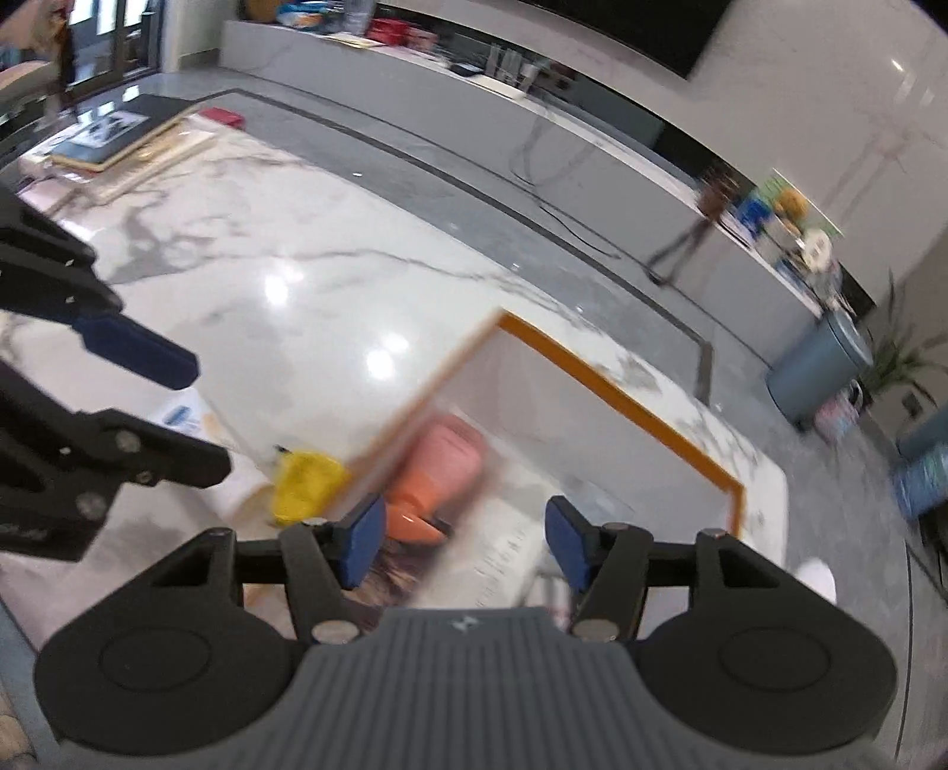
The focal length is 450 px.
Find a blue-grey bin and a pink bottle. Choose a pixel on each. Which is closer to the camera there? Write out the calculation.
Blue-grey bin: at (830, 356), depth: about 113.4 cm
Pink bottle: at (445, 461), depth: about 28.5 cm
Depths: 28.5 < 113.4
Closer to the camera: pink bottle
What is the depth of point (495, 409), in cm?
34.5
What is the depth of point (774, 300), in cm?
132.8
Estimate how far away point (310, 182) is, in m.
0.509
